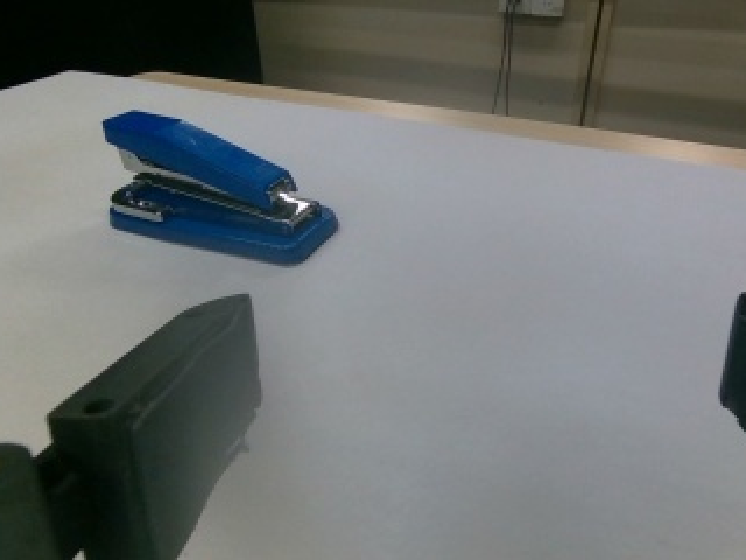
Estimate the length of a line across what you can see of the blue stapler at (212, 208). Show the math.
True size ≈ 5.7 cm
Edge pixels: (204, 246), (227, 143)
Size in pixels = √((227 - 204)² + (246 - 143)²) = 106 px
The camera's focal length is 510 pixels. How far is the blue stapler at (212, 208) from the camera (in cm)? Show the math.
Distance from the camera = focal length · true size / size in pixels = 510 · 5.7 / 106 = 27.4 cm
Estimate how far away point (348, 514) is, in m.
0.158
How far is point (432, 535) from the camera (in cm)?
15.3
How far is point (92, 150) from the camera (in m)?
0.387
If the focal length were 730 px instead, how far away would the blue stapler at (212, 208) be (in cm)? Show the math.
Distance from the camera = focal length · true size / size in pixels = 730 · 5.7 / 106 = 39.3 cm
